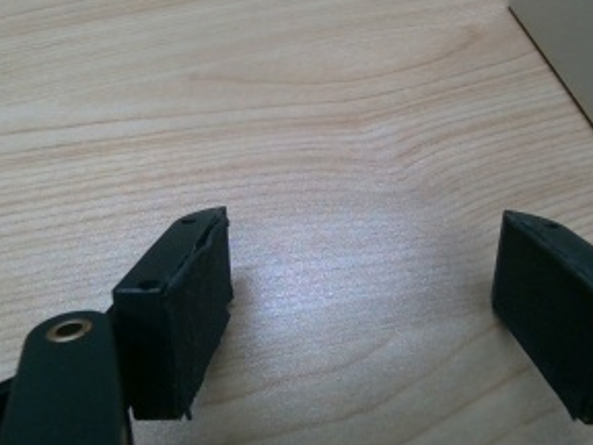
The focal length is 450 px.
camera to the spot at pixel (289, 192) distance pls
approximately 12.1 cm
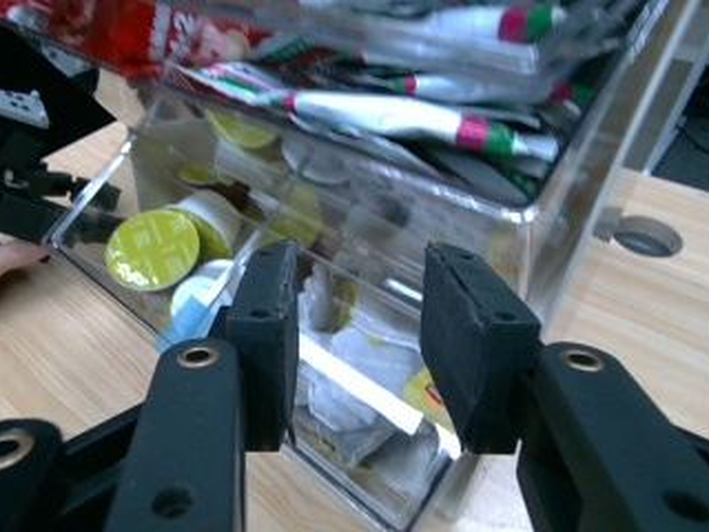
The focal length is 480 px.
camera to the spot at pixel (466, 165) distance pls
approximately 12.2 cm
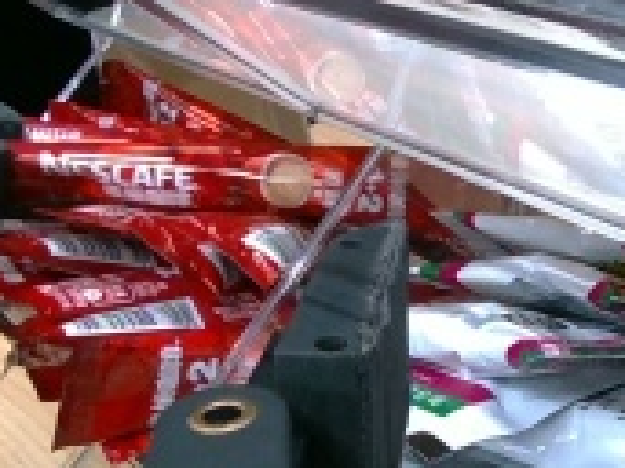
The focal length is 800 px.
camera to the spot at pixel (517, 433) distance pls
approximately 15.3 cm
